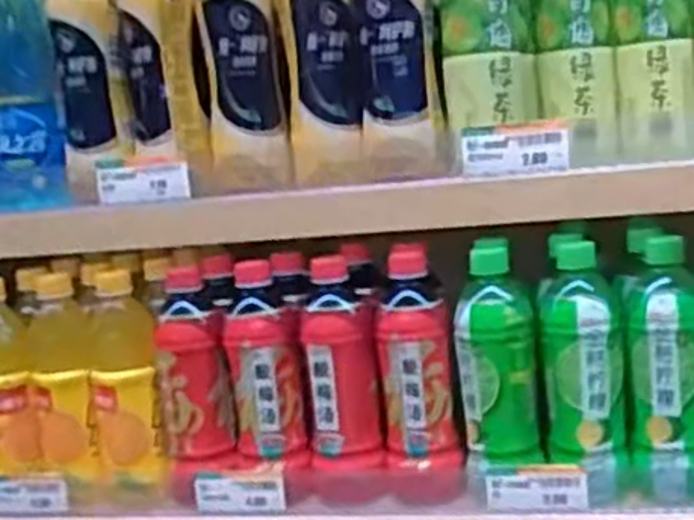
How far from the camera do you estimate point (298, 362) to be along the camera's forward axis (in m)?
0.822

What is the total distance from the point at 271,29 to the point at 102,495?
1.497 feet

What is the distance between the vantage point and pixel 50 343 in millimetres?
903

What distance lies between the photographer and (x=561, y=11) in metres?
0.745

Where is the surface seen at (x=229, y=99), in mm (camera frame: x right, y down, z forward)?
(-94, -130, 772)

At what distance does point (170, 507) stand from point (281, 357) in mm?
188

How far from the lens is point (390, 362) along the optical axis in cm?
77.5

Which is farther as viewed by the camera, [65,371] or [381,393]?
[65,371]

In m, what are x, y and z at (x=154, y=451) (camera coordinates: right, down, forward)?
(-0.175, 0.176, 0.878)

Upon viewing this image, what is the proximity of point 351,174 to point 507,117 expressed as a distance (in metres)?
0.133

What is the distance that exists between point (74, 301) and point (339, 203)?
29.9 centimetres

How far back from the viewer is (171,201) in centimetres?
80.5

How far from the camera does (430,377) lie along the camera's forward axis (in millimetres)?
776

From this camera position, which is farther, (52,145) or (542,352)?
(52,145)

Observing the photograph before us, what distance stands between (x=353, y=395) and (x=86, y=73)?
354 mm

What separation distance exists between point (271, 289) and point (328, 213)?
9.7 centimetres

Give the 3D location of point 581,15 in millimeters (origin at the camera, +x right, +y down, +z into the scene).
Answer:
(188, -196, 744)

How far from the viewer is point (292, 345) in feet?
2.677

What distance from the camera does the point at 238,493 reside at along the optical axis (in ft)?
2.706

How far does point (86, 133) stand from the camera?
0.815 metres

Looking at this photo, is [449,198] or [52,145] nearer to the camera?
[449,198]
